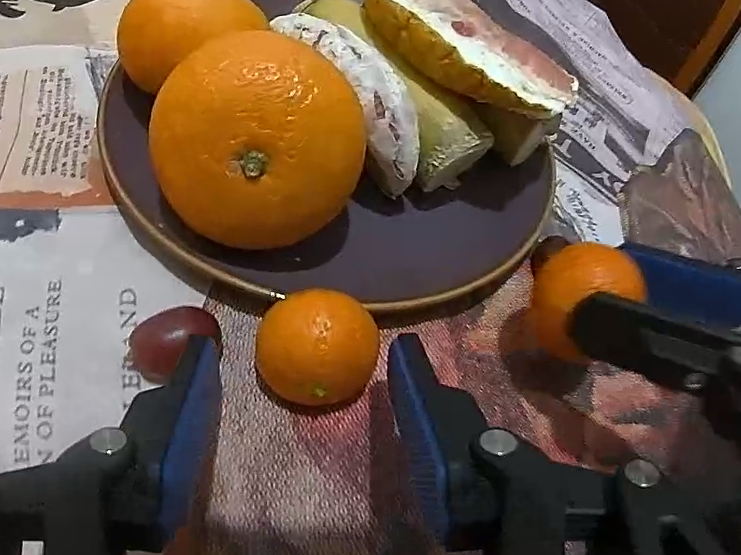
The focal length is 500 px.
Q1. The large orange located at (257, 137) is fixed in place; which horizontal direction should the dark plate located at (418, 250) be shifted to reach it?
A1. Left

Q2. Compared to the large orange located at (257, 137), does the peeled pomelo segment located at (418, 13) lie to the left or the right in this wrist-camera image?
A2. Right

Q3. Is the large orange located at (257, 137) less wide than 0.027 metres?
A3. No

Q4. How does the dark plate located at (418, 250) compare with the small orange fruit located at (315, 341) in distance from the camera? Answer farther or closer.
A4. Farther

Q5. Looking from the large orange located at (257, 137) in the image, is the dark plate located at (418, 250) up or down?
A5. Down

